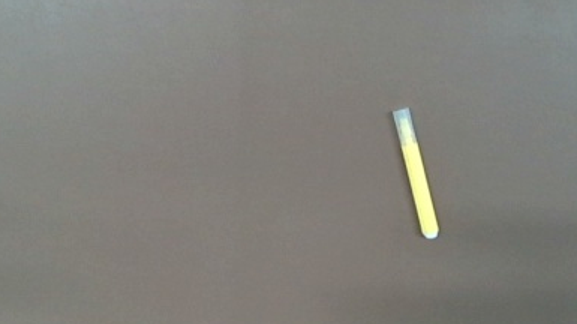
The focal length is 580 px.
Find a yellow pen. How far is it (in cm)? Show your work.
Location: (403, 117)
Edges: (401, 110), (431, 237)
Apparent span = √((431 − 401)² + (237 − 110)²) = 130 px
True span ≈ 12.9 cm
Depth = focal length × true span / apparent span = 580 × 12.9 / 130 = 57.6 cm
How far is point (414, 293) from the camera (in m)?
0.599
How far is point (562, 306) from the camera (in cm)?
58.7
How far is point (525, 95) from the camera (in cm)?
54.7
